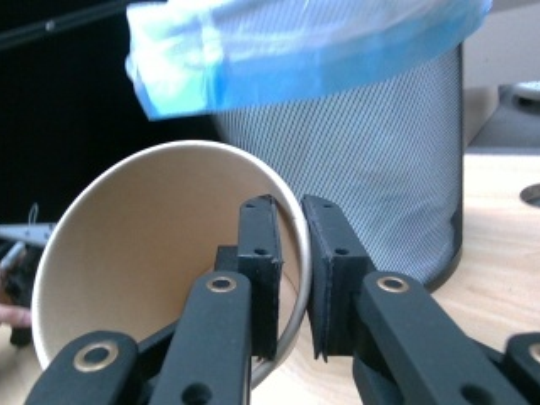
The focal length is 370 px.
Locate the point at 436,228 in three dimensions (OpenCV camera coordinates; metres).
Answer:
(0.139, 0.022, 0.311)

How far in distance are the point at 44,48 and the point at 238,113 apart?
131.1 centimetres

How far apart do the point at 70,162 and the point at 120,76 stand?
39.4 cm

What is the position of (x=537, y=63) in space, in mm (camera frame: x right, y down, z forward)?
(901, -470, 1267)

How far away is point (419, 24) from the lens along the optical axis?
210 millimetres

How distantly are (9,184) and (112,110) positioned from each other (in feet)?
1.51

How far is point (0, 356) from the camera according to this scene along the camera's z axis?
0.44 meters

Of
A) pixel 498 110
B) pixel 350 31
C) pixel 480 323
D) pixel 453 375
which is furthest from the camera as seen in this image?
pixel 498 110

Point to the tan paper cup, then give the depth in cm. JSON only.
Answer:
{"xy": [152, 253], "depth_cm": 16.9}

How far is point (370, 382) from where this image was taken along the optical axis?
2.71 inches

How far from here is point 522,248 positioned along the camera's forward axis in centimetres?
33.8

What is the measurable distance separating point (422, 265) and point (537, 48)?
132.0 cm

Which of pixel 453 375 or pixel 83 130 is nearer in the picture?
pixel 453 375

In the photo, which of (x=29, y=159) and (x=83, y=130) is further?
(x=83, y=130)

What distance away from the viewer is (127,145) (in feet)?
4.96

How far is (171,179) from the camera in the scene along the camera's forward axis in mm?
157

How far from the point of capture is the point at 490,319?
28.8cm

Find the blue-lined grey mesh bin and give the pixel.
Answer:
(355, 152)

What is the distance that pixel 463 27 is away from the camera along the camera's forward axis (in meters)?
0.23
